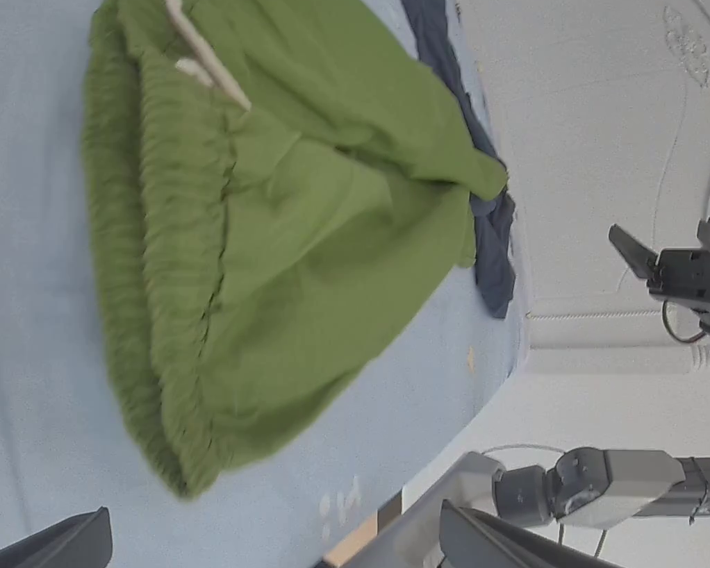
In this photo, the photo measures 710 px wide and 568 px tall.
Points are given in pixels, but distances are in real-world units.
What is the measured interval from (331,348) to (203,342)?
7.5 cm

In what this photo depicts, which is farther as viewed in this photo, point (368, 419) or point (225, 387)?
point (368, 419)

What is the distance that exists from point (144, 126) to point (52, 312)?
7.4 centimetres

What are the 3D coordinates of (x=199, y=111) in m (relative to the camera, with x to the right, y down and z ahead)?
(-0.049, -0.060, 0.109)

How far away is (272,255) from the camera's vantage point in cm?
13.7

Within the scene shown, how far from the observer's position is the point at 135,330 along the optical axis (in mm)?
103

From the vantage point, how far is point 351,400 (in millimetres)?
248

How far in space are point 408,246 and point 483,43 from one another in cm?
98.4

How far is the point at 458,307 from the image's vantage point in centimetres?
47.4

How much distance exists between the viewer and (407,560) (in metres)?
0.26

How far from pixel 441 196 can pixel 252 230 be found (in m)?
0.29

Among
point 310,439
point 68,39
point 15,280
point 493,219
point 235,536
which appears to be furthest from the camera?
point 493,219

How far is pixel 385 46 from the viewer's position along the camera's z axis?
266 millimetres

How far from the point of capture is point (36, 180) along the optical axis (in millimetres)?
101

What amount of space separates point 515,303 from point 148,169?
81.4cm

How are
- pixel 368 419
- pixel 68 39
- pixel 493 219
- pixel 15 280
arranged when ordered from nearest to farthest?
pixel 15 280
pixel 68 39
pixel 368 419
pixel 493 219

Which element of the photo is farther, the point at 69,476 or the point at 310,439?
the point at 310,439

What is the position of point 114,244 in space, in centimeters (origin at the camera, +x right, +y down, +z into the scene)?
(-7.5, -1.5, 9.8)

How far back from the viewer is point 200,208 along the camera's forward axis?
10.9cm

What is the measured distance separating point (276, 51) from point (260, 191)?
0.336 feet

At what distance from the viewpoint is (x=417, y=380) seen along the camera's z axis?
345 millimetres

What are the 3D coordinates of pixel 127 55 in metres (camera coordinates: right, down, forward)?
(-0.076, -0.086, 0.103)

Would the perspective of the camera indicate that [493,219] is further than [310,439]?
Yes
